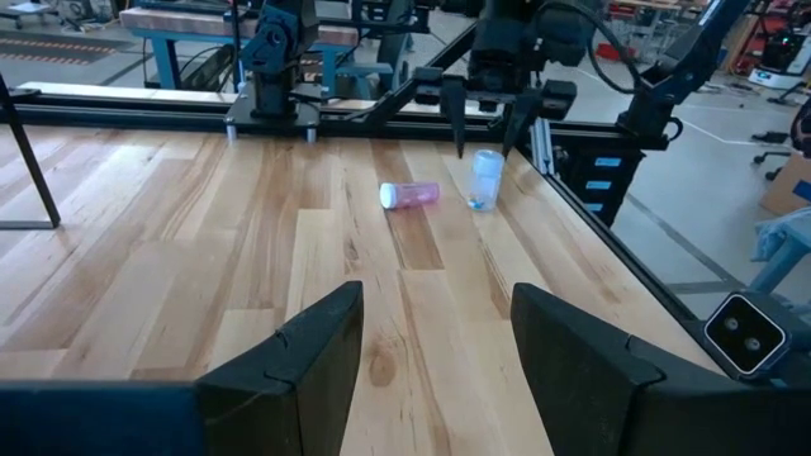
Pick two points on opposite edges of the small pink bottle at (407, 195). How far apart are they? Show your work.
Physical span ≈ 6.6 cm
Opposite edges: (380, 195), (439, 195)
Span in pixels = 439 − 380 = 59 px
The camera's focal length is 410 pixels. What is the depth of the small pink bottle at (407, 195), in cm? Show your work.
Distance = focal length × physical span ÷ span in pixels = 410 × 6.6 ÷ 59 = 45.9 cm
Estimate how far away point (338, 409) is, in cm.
8.0
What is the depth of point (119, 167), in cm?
45.4
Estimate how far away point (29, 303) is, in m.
0.28
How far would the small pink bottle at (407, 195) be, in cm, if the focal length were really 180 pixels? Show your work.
Distance = focal length × physical span ÷ span in pixels = 180 × 6.6 ÷ 59 = 20.1 cm
